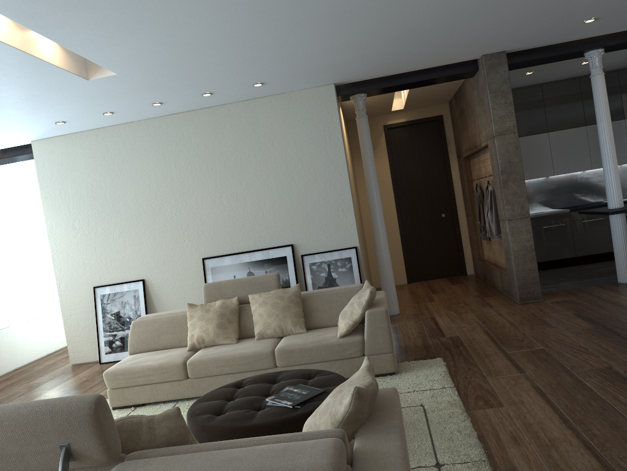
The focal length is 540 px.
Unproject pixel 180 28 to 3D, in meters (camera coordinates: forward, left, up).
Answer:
(4.12, 1.01, 1.57)

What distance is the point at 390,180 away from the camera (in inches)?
374

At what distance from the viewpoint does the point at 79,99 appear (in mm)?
5570

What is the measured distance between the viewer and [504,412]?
137 inches

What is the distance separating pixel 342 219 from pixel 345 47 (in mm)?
2171

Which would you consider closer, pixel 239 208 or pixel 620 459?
pixel 620 459

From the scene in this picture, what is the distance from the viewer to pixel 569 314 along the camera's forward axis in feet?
18.6

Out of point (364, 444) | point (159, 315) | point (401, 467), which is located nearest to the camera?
point (401, 467)

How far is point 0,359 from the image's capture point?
288 inches

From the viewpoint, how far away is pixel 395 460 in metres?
1.80

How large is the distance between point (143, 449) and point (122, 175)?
5524mm

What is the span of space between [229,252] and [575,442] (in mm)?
4743

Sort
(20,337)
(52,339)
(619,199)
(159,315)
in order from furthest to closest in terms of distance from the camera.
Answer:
(52,339) > (20,337) > (619,199) > (159,315)

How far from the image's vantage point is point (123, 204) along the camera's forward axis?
23.0ft

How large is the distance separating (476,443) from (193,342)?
283 centimetres

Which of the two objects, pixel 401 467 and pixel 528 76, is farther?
pixel 528 76

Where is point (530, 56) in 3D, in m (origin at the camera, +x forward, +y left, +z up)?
(6.63, -2.65, 2.19)

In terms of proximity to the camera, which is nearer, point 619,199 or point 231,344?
point 231,344

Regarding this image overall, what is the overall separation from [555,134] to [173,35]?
6906 millimetres

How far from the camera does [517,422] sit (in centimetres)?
329

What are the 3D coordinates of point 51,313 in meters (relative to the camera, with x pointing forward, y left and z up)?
(8.56, 4.12, -1.23)

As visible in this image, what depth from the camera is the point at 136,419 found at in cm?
202

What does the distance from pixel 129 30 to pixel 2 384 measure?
4963mm
